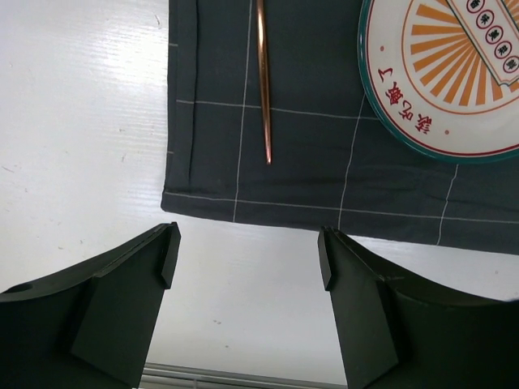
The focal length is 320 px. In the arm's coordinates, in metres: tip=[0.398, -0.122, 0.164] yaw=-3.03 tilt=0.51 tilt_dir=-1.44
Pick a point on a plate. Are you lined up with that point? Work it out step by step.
Plate: at (439, 60)
Where the gripper would land: (255, 157)
Gap right in the picture ≈ 0.144 m
Gap up in the picture ≈ 0.081 m
Picture right, in the arm's axes = (cos(yaw), sin(yaw)) = (cos(-3.03), sin(-3.03)) = (-0.994, -0.111)
Picture up, in the arm's axes = (-sin(yaw), cos(yaw)) = (0.111, -0.994)
Move = gap right × picture right + gap up × picture up = 0.144 × (-0.994, -0.111) + 0.081 × (0.111, -0.994) = (-0.134, -0.096) m
New position = tip + move = (0.398, -0.122) + (-0.134, -0.096) = (0.264, -0.218) m
Length of the move = √((-0.134)² + (-0.096)²) = 0.165 m
Lined up (within 0.02 m)? 0.165 ≥ 0.02, so no
